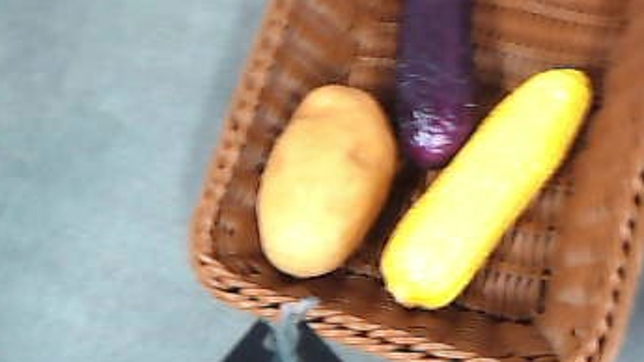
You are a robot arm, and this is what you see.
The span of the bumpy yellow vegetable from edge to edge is 0.040 m.
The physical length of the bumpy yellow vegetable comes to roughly 0.134 m.
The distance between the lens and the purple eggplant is 0.403 m.
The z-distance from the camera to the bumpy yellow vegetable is 0.373 m.
